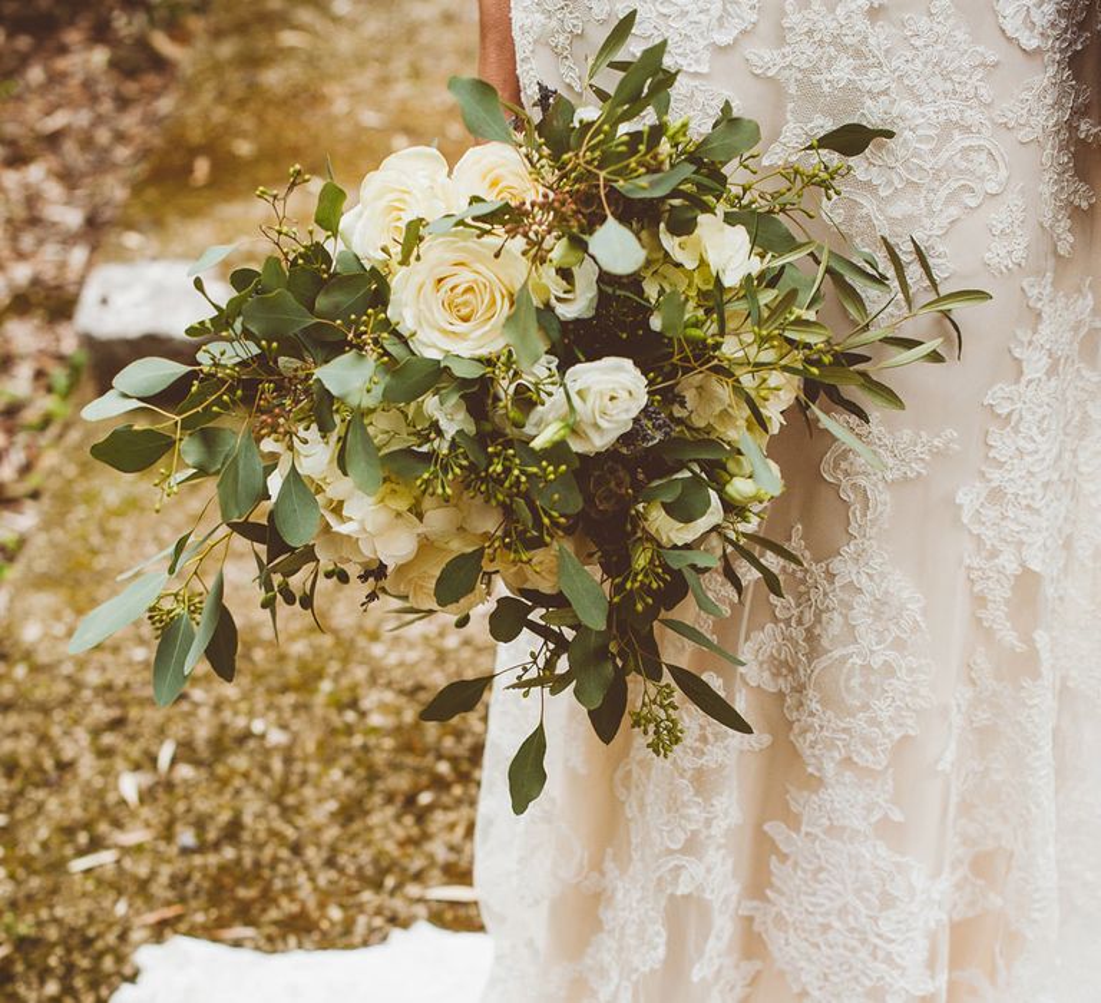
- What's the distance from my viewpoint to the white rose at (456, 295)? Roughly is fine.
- Roughly 85 centimetres
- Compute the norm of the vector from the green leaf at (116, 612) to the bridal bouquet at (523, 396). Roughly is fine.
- Roughly 26 centimetres
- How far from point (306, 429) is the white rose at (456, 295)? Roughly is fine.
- Roughly 11 centimetres
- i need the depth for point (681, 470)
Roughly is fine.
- Roughly 89 centimetres
